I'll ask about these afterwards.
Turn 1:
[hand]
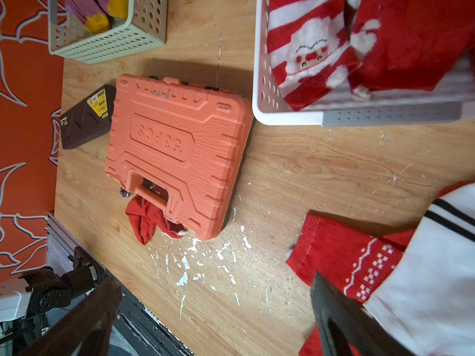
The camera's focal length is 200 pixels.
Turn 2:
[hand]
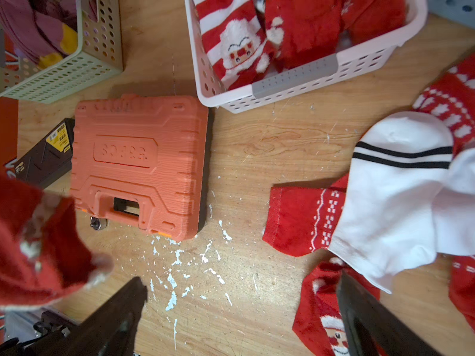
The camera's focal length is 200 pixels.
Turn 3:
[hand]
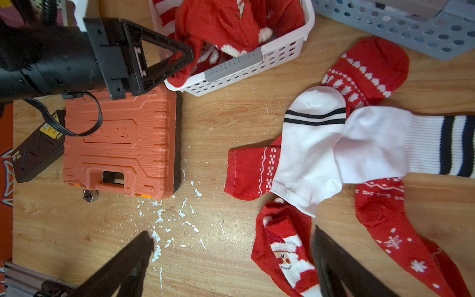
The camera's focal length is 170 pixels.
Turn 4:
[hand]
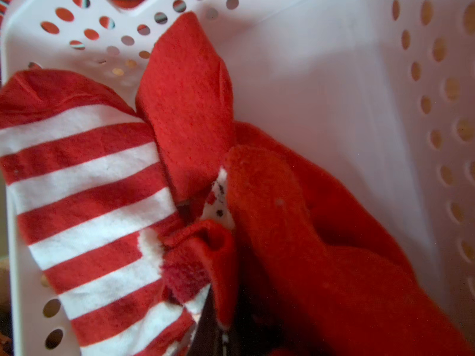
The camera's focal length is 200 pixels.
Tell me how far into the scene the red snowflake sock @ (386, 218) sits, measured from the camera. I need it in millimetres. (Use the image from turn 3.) 195 mm
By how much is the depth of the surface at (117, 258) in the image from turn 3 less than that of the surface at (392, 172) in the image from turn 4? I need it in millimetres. 41 mm
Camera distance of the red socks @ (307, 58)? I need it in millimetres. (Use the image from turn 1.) 216 mm
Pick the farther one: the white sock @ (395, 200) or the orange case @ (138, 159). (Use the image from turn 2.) The orange case
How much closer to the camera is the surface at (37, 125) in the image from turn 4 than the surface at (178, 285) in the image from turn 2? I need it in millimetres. 247 mm
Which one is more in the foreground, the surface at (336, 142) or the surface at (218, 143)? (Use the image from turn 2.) The surface at (336, 142)
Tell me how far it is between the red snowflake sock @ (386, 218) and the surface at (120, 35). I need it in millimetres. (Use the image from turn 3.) 356 mm
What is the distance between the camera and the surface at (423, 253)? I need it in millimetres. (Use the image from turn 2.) 185 mm
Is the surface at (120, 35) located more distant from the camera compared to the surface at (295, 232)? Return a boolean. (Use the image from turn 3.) False
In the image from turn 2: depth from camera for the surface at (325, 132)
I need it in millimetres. 251 mm
